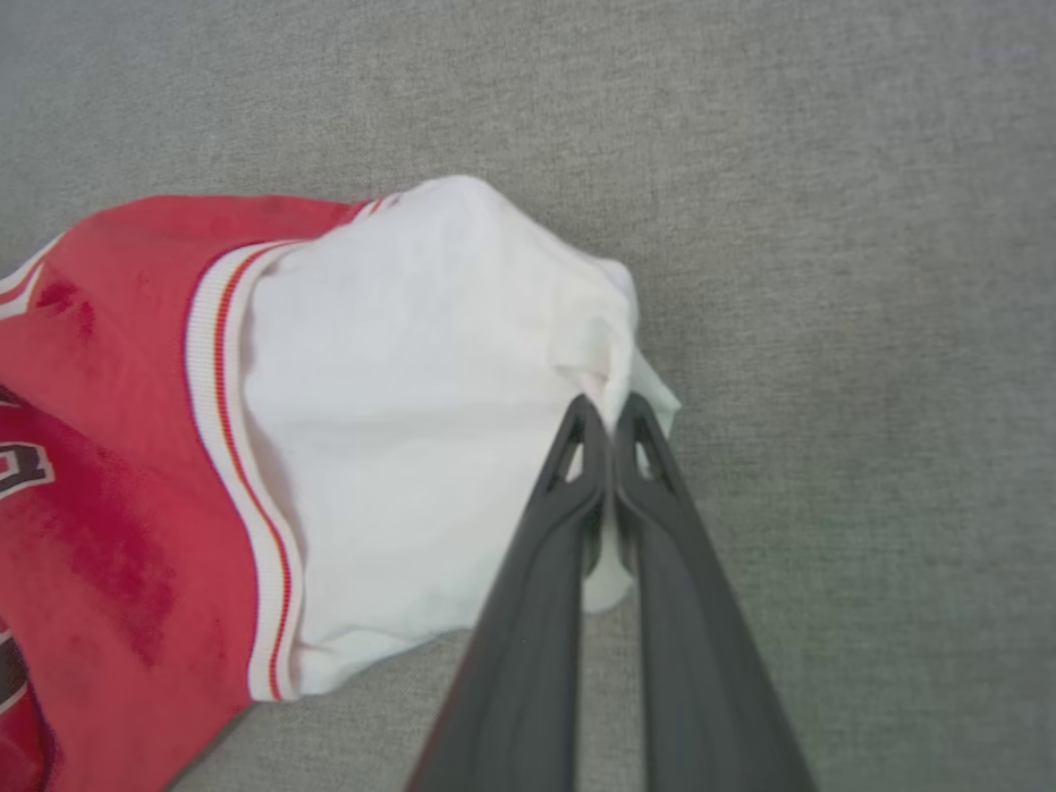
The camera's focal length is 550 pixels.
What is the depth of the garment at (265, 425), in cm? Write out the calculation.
Actual size ≈ 14.2 cm
Edge pixels: (251, 198), (284, 698)
Size in the image = √((284 - 251)² + (698 - 198)²) = 501 px
Depth = focal length × actual size / size in the image = 550 × 14.2 / 501 = 15.6 cm
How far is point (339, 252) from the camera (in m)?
0.127
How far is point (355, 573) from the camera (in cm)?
13.1
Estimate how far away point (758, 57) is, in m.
0.150
